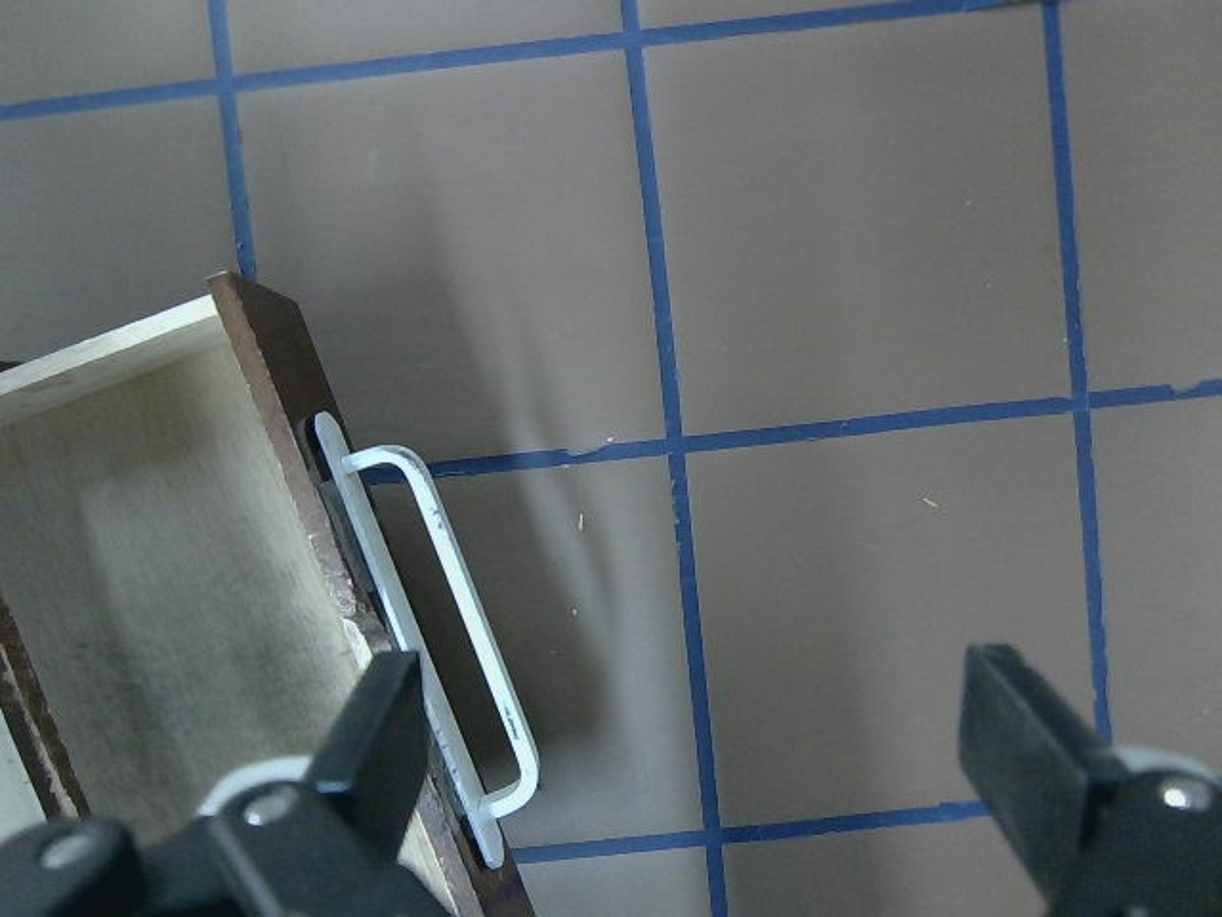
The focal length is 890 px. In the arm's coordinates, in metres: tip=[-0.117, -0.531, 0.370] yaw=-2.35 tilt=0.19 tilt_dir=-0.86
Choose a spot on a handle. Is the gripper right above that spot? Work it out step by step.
Handle: pixel (485, 807)
Where the gripper would land: (652, 508)
Error right in the image ≈ -0.076 m
Error up in the image ≈ -0.115 m
Image right, in the arm's axes = (cos(yaw), sin(yaw)) = (cos(-2.35), sin(-2.35)) = (-0.703, -0.711)
Image up, in the arm's axes = (-sin(yaw), cos(yaw)) = (0.711, -0.703)
Move = error right × image right + error up × image up = -0.076 × (-0.703, -0.711) + (-0.115) × (0.711, -0.703) = (-0.028, 0.135) m
Target = tip + move = (-0.117, -0.531) + (-0.028, 0.135) = (-0.145, -0.396) m
Distance to move = √((-0.028)² + 0.135²) = 0.138 m
Lined up (within 0.02 m)? 0.138 ≥ 0.02, so no
